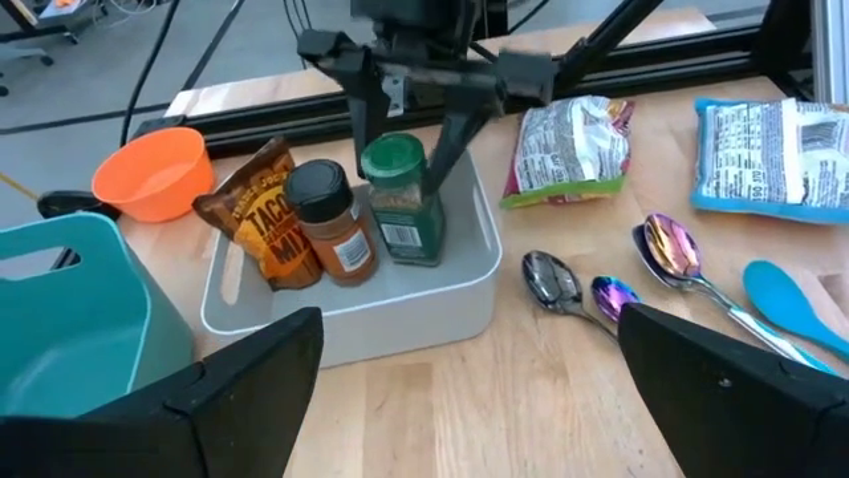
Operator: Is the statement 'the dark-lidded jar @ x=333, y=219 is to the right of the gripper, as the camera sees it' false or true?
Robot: False.
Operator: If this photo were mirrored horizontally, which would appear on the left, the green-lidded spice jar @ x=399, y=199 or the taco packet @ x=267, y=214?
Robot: The green-lidded spice jar.
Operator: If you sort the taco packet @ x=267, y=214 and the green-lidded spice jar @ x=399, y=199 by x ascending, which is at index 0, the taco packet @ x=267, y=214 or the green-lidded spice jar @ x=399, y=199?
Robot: The taco packet.
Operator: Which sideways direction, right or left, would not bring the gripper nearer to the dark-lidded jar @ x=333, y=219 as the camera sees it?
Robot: Right.
